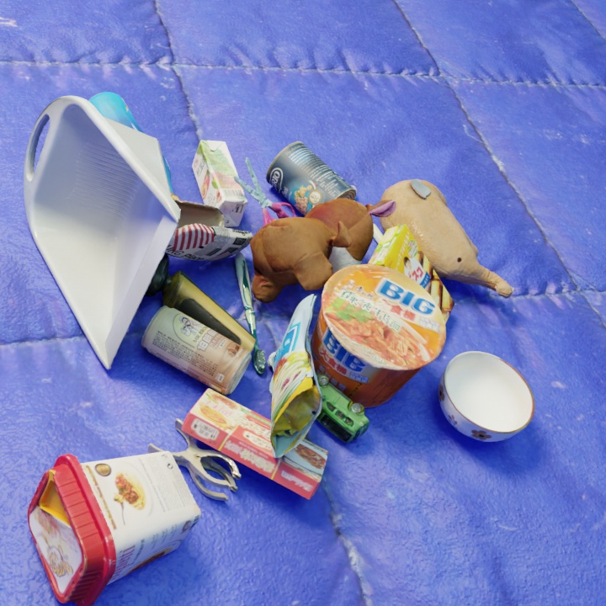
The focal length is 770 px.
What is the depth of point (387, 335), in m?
0.86
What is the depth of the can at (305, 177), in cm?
109.1
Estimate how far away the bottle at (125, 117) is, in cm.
104.7
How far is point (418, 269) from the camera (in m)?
0.98
